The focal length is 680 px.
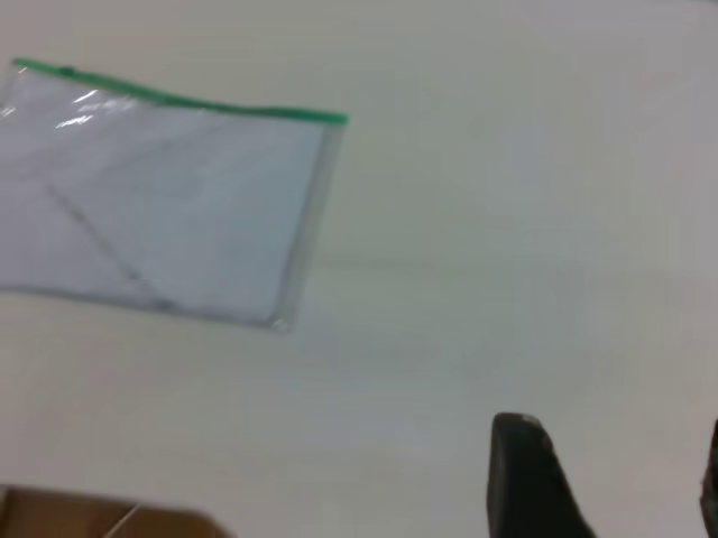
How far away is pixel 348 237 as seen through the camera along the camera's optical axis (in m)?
0.577

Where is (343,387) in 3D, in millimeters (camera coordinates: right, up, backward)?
(-7, -85, -512)

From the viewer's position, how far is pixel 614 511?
458mm

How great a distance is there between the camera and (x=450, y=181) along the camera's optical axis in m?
0.598

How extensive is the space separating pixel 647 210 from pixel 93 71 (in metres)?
0.524

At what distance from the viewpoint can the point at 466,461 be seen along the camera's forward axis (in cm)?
48.0

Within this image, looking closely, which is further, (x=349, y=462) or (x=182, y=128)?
(x=182, y=128)

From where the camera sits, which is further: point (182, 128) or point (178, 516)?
point (182, 128)

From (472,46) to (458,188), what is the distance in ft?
0.564

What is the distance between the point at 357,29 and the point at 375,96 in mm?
90

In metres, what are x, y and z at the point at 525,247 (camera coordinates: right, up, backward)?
(0.142, 0.023, -0.562)

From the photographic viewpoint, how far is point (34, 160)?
630mm

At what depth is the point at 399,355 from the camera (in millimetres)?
522

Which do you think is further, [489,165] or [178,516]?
[489,165]

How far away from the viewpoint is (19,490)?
0.487 m

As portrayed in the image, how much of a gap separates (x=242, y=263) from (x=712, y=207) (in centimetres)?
39.1

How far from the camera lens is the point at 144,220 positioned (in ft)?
1.944

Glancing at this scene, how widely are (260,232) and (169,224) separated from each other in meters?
0.080

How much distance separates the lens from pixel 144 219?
593 mm

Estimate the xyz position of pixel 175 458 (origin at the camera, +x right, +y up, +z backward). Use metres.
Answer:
(-0.127, -0.133, -0.493)

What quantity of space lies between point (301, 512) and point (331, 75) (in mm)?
406
